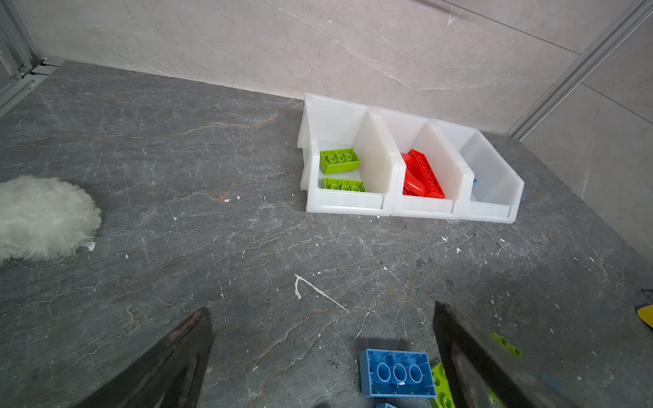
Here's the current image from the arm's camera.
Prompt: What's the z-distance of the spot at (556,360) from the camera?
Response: It's 28.1 centimetres away.

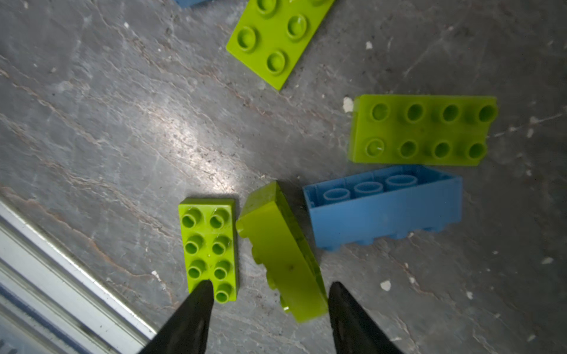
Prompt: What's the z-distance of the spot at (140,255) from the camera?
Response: It's 13.6 centimetres away.

